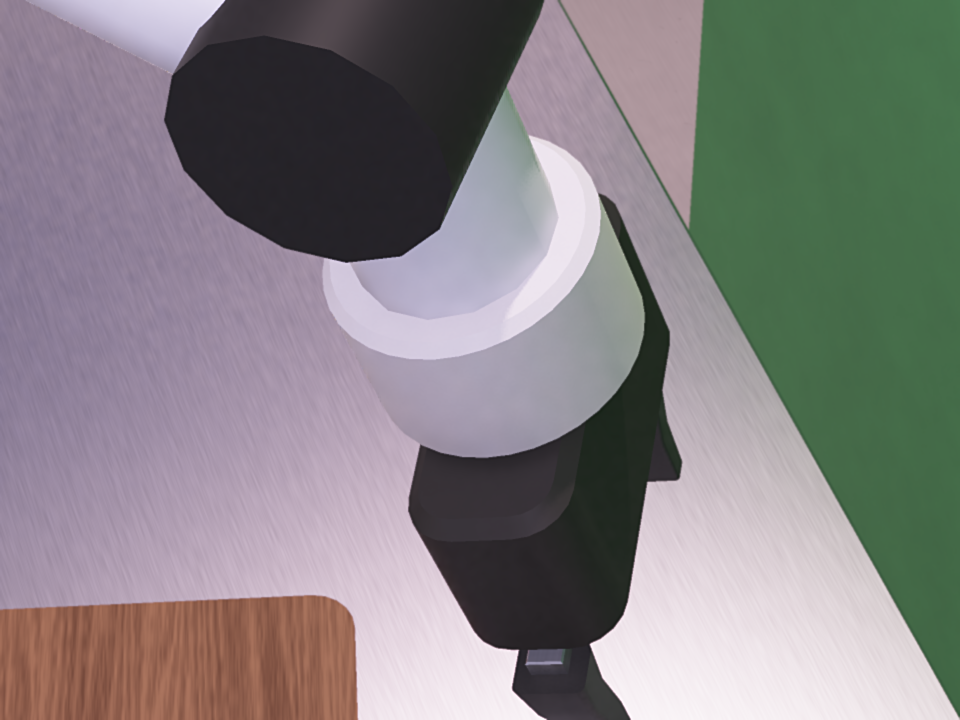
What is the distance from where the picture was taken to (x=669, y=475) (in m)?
0.917

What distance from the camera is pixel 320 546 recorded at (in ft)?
3.431

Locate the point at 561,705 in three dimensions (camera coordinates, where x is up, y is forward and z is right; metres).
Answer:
(-0.092, 0.824, 0.022)

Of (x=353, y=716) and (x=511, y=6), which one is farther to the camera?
(x=353, y=716)

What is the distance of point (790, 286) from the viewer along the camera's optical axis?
1.455 m

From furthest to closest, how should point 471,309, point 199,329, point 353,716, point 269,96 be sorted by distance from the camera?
point 199,329 > point 353,716 > point 471,309 > point 269,96

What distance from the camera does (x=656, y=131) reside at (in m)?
2.034

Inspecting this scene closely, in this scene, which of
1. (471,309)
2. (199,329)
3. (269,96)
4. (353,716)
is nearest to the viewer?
(269,96)

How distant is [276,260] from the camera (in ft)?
3.713

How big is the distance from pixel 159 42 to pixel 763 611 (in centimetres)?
39.1

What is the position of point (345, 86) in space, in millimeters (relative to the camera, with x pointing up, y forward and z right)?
(60, 677, -29)

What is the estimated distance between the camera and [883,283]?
4.385ft

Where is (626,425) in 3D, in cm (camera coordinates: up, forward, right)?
(-1.7, 82.2, 3.9)

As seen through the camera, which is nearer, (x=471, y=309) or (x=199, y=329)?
(x=471, y=309)

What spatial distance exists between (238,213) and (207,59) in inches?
1.89

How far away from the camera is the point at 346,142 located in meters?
0.690

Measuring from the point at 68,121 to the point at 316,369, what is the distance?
6.26 inches

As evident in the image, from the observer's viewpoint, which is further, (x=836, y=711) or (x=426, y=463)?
(x=836, y=711)

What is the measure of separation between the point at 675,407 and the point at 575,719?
0.871ft

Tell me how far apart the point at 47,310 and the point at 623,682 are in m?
0.259

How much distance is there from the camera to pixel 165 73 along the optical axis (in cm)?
119.6

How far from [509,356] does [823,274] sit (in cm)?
67.0

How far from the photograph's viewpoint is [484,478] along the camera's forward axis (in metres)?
0.783
